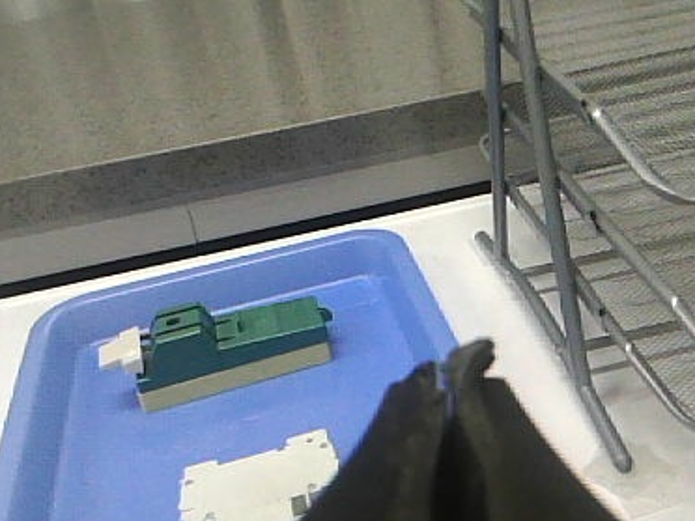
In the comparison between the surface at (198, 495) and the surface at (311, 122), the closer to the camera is the surface at (198, 495).
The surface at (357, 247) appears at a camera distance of 68.1 centimetres.
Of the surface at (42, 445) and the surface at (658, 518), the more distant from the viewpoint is the surface at (42, 445).
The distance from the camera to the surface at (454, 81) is 76.2 centimetres.
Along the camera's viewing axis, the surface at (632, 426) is 49.3 centimetres out.
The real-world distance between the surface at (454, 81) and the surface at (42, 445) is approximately 42.2 centimetres.
